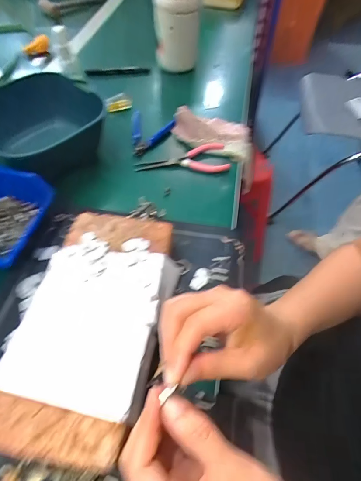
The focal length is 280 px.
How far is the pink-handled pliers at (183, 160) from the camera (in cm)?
43.8
